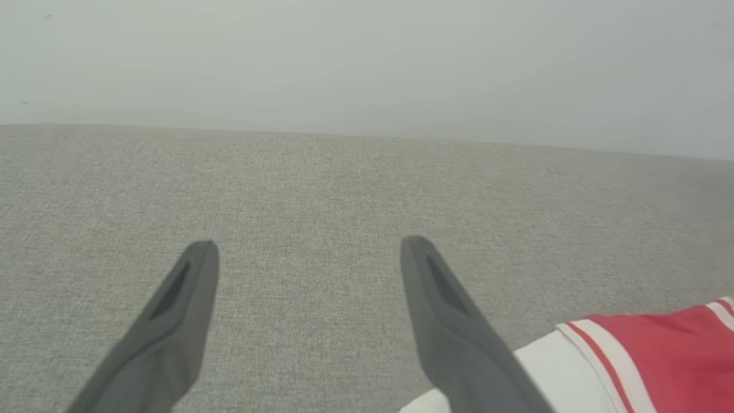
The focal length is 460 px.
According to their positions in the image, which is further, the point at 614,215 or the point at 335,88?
the point at 335,88

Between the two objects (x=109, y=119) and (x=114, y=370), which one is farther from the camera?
(x=109, y=119)

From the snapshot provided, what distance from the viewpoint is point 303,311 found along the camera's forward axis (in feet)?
0.789

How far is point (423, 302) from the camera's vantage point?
88mm

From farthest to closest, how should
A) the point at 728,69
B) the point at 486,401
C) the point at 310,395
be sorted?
1. the point at 728,69
2. the point at 310,395
3. the point at 486,401

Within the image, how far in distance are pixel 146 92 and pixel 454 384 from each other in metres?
0.598

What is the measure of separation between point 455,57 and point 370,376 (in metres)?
0.462

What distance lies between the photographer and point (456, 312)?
0.083m

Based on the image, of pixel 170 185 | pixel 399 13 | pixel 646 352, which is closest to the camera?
pixel 646 352

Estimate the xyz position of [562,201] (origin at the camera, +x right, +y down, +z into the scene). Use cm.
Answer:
(14.7, -0.4, 36.2)

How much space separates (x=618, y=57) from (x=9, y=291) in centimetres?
66.7

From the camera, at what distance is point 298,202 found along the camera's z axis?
322 mm

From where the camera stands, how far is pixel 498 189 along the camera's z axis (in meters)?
0.371

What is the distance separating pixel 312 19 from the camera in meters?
0.537

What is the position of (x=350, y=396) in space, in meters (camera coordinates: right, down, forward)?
(-0.007, 0.085, 0.205)

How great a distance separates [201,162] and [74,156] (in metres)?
0.100

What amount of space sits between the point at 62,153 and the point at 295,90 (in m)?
0.294

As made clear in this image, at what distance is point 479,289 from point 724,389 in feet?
0.390

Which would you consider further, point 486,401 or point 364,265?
point 364,265

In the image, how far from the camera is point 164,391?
0.071 metres

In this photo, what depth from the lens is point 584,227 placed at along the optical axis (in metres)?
0.335

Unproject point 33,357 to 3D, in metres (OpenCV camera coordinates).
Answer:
(-0.154, 0.070, 0.199)

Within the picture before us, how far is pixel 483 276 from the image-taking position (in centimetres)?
27.8
